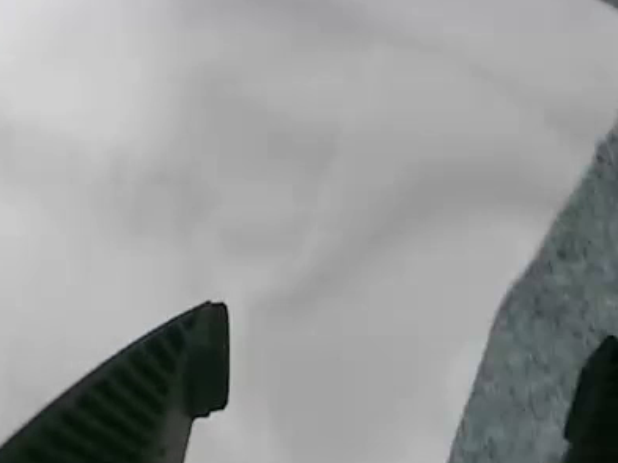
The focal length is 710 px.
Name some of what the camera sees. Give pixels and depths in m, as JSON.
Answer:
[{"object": "white shirt", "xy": [189, 115], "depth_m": 0.187}]

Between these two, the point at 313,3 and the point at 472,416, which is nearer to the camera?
the point at 313,3

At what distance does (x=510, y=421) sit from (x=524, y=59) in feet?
0.36

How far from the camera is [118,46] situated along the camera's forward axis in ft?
0.59

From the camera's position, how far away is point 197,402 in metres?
0.12

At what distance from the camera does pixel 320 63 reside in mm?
189

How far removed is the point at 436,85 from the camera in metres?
0.19

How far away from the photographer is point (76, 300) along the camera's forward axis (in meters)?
0.20

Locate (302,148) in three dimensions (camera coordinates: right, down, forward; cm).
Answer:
(-0.2, -2.3, 19.3)

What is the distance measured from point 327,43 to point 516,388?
0.395ft

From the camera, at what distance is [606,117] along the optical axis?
0.20 metres

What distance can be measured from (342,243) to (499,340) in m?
0.06

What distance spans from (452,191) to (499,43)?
4.2 centimetres

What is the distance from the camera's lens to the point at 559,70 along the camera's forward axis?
19.7 centimetres

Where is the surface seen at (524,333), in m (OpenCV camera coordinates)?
(0.065, 0.031, 0.219)

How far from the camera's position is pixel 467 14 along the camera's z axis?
19.0 cm

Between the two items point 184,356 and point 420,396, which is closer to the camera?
point 184,356

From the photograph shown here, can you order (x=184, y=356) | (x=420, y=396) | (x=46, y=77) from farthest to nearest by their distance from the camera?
(x=420, y=396) > (x=46, y=77) > (x=184, y=356)
